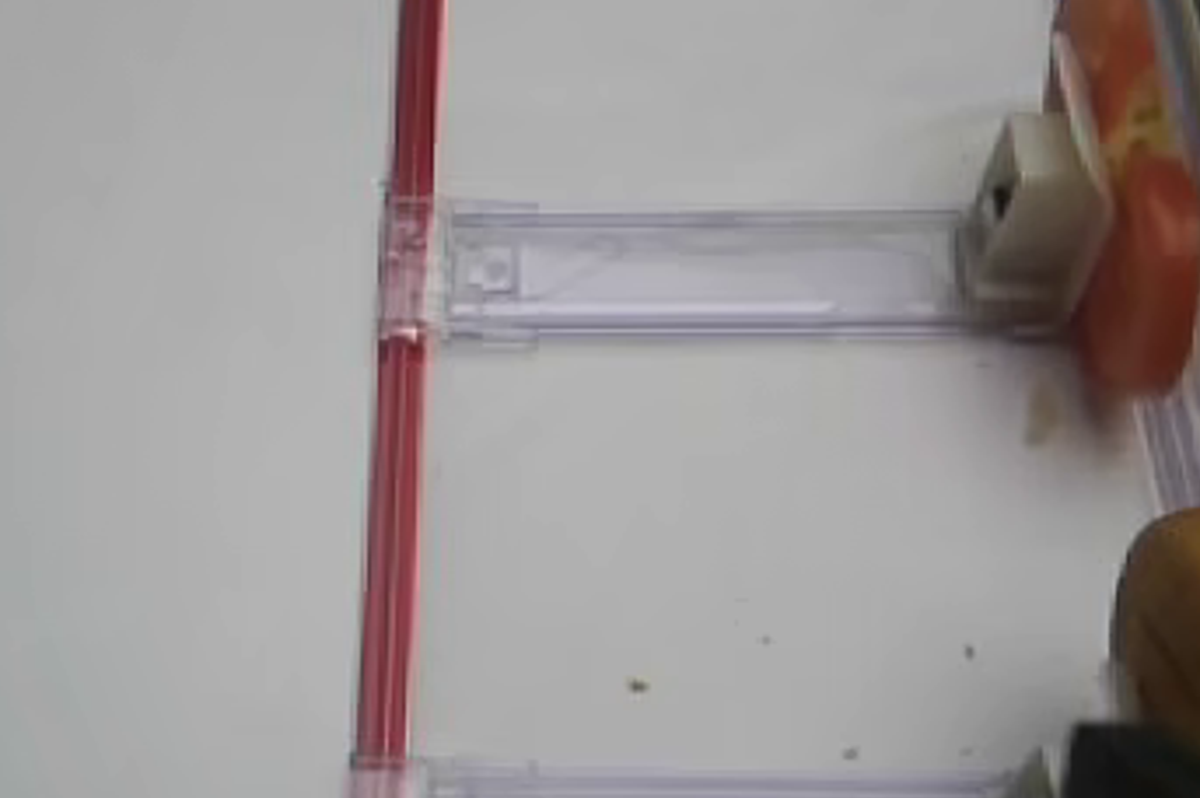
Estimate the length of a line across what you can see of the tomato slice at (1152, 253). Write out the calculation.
Actual size ≈ 4.6 cm
Endpoints: (1118, 394), (1176, 160)
Apparent size = √((1176 - 1118)² + (394 - 160)²) = 241 px
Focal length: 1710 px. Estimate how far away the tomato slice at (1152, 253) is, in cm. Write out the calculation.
Distance = focal length × actual size / apparent size = 1710 × 4.6 / 241 = 32.6 cm
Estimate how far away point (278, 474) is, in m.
0.37
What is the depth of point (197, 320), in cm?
39.2
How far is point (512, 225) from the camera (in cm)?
40.2
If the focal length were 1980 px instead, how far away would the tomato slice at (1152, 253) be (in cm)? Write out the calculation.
Distance = focal length × actual size / apparent size = 1980 × 4.6 / 241 = 37.8 cm
